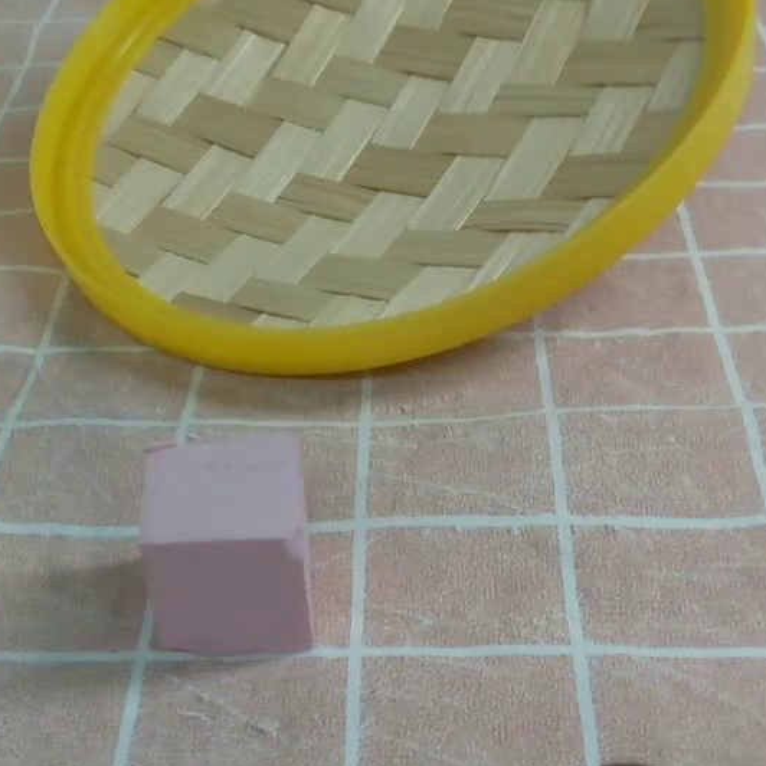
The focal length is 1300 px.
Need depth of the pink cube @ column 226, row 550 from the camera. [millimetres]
269
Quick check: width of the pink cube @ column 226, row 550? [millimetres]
35
